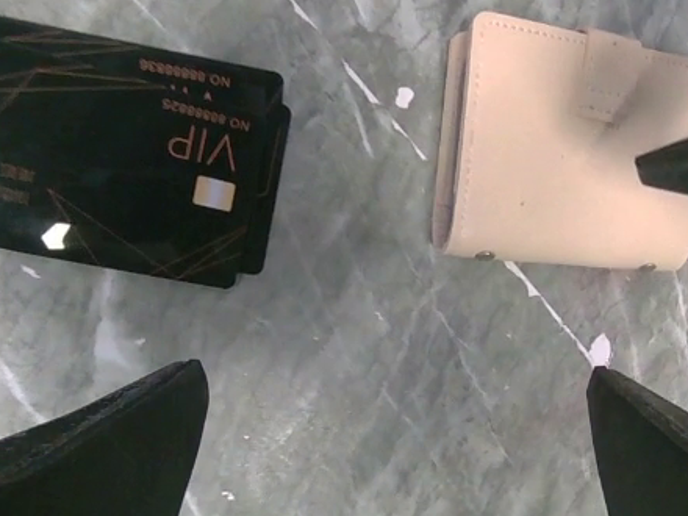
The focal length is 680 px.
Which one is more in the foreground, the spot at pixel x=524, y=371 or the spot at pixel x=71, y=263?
spot at pixel x=71, y=263
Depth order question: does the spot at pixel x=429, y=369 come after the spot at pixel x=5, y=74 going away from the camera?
yes
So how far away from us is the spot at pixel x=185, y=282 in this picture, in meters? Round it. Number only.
0.21
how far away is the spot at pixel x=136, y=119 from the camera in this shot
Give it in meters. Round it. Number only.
0.20
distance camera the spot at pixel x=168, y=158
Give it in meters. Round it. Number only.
0.20
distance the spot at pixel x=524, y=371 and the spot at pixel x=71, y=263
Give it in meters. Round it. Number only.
0.16
